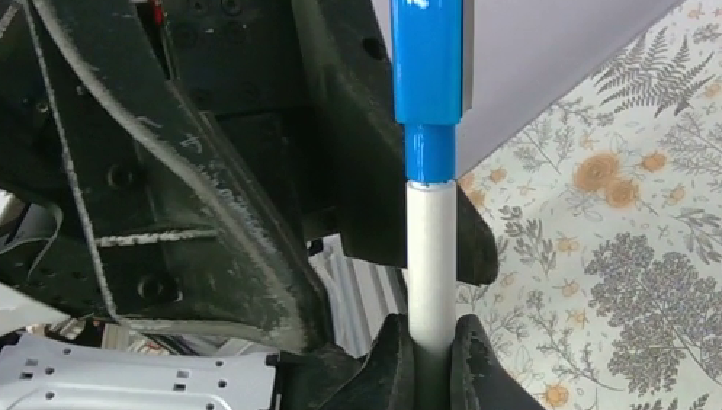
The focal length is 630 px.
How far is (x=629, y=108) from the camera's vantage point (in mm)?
582

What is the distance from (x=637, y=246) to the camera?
1.619 ft

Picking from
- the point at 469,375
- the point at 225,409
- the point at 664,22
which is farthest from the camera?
the point at 664,22

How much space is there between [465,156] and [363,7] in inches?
22.56

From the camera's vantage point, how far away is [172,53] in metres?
0.18

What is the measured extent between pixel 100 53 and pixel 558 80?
2.057ft

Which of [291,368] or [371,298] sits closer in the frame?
[291,368]

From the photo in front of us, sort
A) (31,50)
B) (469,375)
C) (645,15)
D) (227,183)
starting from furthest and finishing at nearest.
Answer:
(645,15) → (31,50) → (227,183) → (469,375)

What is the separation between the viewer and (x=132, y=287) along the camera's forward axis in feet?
0.55

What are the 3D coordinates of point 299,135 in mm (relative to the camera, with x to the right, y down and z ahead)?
(-18, -20, 194)

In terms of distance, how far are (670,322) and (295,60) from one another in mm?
373

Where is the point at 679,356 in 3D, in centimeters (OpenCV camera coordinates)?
(22.8, 10.9, 42.1)

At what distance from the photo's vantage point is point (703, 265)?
1.457 ft

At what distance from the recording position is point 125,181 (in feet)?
0.55

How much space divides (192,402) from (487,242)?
379mm

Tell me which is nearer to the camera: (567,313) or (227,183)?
(227,183)

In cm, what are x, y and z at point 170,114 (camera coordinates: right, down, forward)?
(-4.2, -2.0, 14.7)

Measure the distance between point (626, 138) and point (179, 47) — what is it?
1.590 ft

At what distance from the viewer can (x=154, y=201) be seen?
168 mm

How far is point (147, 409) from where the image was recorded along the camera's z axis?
0.46 meters

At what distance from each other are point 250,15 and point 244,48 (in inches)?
0.40

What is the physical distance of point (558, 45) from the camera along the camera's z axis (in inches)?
27.04

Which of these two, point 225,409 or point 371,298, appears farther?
point 371,298
